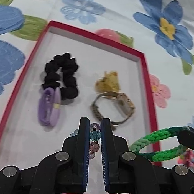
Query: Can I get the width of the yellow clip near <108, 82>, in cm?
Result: 3.9 centimeters
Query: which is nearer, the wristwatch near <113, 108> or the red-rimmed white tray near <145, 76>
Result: the wristwatch
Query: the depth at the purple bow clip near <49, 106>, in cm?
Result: 21.5 centimeters
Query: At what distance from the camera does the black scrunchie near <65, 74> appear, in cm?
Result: 25.9 centimeters
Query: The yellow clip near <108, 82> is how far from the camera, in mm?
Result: 274 millimeters
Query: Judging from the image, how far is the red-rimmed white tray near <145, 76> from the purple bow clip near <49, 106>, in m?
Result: 0.198 meters
